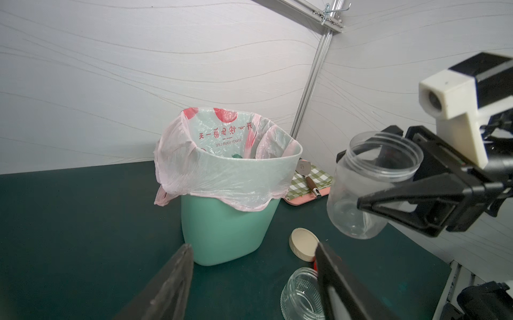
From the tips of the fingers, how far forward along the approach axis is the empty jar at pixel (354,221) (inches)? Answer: ~3 in
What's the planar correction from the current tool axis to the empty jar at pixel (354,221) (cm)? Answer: 11 cm right, 7 cm down
